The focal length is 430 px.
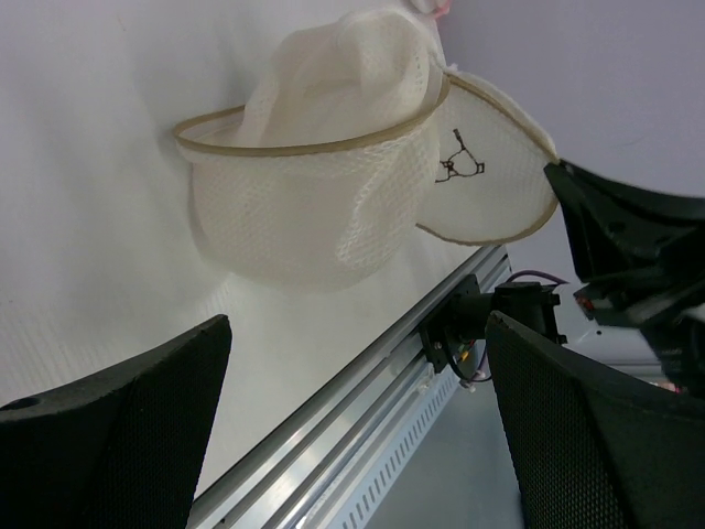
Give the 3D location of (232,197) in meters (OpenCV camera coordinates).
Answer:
(-0.077, -0.042, 0.265)

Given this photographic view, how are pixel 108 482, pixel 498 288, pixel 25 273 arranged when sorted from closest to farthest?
pixel 108 482 → pixel 25 273 → pixel 498 288

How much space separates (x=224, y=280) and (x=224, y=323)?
0.585 feet

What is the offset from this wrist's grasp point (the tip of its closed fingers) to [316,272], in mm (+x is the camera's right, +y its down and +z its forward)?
(-24, -15, 118)

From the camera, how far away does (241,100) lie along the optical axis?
1.141 ft

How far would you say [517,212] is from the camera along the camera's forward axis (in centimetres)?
32.2

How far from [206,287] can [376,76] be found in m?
0.178

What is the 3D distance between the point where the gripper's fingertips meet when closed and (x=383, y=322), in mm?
330

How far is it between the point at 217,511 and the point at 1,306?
18.2 cm

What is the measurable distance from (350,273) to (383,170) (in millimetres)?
67

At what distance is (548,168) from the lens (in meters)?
0.281

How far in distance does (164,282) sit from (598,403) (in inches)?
10.25

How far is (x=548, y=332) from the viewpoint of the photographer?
1.629 feet

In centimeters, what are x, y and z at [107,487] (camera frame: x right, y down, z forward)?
(-4.5, 4.0, 7.7)

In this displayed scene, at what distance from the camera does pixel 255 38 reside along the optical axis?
36.8 cm

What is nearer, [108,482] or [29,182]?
[108,482]

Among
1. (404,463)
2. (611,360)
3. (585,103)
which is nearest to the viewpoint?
(404,463)

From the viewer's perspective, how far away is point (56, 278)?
0.744ft

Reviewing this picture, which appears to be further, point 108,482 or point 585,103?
point 585,103

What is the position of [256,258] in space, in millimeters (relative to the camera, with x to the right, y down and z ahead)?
(-66, -5, 278)

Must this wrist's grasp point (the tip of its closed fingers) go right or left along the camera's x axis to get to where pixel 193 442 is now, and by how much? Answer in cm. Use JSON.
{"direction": "left", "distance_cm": 4.3}

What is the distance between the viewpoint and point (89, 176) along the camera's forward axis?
9.70 inches

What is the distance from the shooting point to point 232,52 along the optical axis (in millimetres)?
346

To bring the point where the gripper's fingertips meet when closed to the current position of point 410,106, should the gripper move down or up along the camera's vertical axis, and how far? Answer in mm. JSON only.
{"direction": "up", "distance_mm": 104}

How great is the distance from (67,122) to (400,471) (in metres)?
0.428

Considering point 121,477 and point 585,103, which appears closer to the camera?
point 121,477

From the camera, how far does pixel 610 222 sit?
23.1cm
